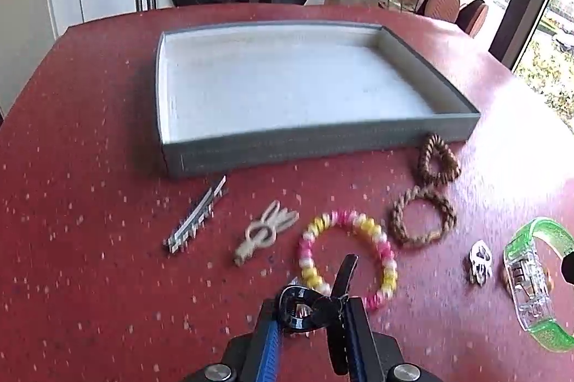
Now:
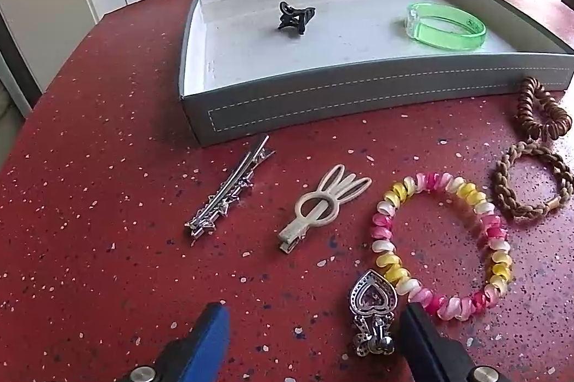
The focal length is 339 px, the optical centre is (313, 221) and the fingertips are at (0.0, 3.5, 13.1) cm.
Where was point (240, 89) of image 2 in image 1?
[207, 141]
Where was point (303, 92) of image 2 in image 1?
[254, 146]
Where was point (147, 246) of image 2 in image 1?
[131, 257]
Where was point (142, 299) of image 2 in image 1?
[132, 298]
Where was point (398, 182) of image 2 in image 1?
[318, 217]
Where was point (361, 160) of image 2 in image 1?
[292, 198]
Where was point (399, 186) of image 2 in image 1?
[319, 220]
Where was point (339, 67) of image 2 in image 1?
[282, 129]
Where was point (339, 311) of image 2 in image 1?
[274, 306]
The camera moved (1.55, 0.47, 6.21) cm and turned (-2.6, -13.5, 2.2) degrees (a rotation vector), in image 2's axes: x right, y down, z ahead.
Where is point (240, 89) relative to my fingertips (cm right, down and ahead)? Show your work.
Match in image 1: (207, 141)
Lens distortion: small
With the camera's turn undone = (207, 141) rotated by (2.6, 13.5, -2.2) degrees = (286, 131)
Shift in x = 286 − 240 = 46 px
Pixels from centre = 286 − 313 = -27 px
Depth = (focal length × move right − pixels from centre × move ahead) / shift = (339 × 1.55 − (-27) × 6.21) / 46 = (525.45 − (-167.67)) / 46 = 693.12 / 46 = 15.1 cm
Right of the camera ≈ -3.5 cm
Down from the camera ≈ -6.3 cm
Offset = (right, down, depth) − fingertips = (-3.5, -6.3, 15.1) − (0.0, 3.5, 13.1) = (-3.5, -9.8, 2.0) cm
Between the fingers? no
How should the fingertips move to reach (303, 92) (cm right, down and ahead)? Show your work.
Match in image 1: (254, 146)
Lens distortion: too large to triangulate
Depth by eye ≈ 17.0 cm
Right of the camera ≈ -0.5 cm
Down from the camera ≈ -6.8 cm
Offset = (right, down, depth) − fingertips = (-0.5, -6.8, 17.0) − (0.0, 3.5, 13.1) = (-0.5, -10.3, 3.9) cm
Between the fingers? no
